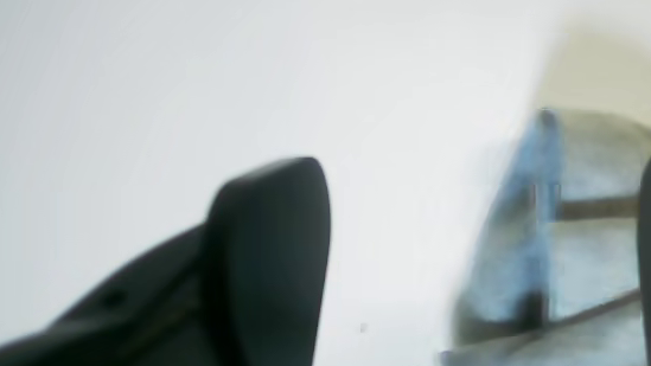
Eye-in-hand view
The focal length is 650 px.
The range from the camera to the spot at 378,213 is 21.4 cm.
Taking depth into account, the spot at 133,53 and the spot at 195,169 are 6.1 cm apart.
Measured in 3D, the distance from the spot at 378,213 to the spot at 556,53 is 7.6 cm.
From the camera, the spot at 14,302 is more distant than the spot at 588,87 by 10.9 cm.
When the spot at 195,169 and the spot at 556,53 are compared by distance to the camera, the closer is the spot at 556,53.
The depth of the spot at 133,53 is 28.8 cm.
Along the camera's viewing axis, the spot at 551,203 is 18.2 cm out.
